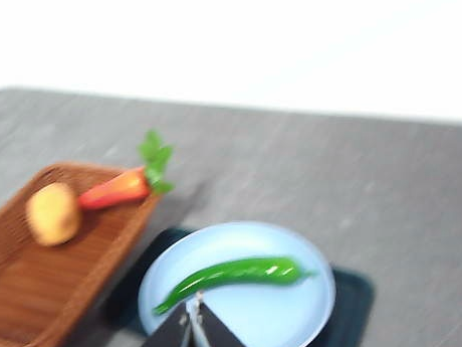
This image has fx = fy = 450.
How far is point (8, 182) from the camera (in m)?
0.738
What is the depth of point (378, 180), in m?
0.612
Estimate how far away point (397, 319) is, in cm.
45.1
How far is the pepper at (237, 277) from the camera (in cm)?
48.0
